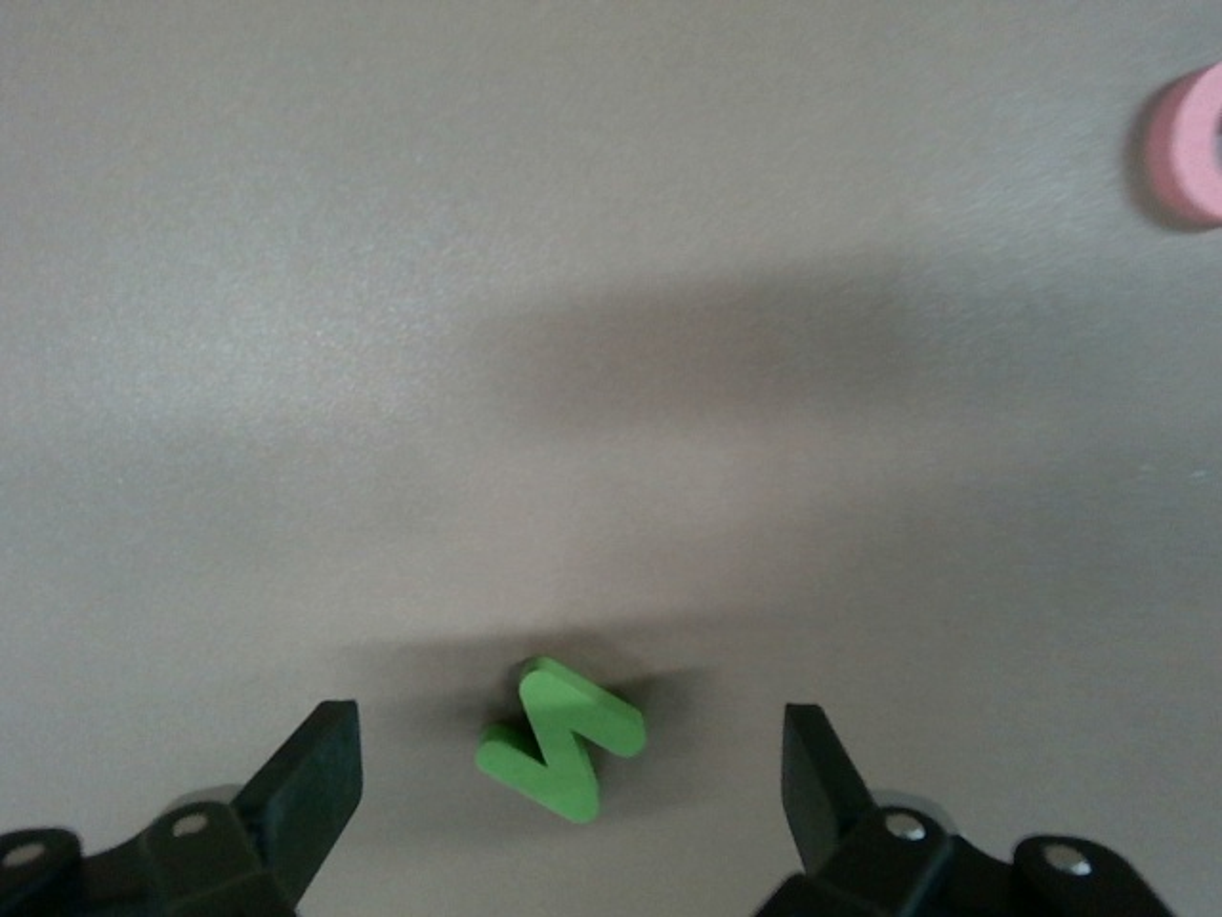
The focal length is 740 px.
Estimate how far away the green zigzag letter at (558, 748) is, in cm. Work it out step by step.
Physical size ~ 3.1 cm
Edges: (530, 797), (595, 685)
Size in pixels = sqrt((595 - 530)**2 + (797 - 685)**2) = 129 px
Distance = focal length * physical size / size in pixels = 740 * 3.1 / 129 = 17.8 cm
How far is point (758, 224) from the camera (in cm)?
15.7
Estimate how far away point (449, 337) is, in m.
0.16
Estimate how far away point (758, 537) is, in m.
0.17
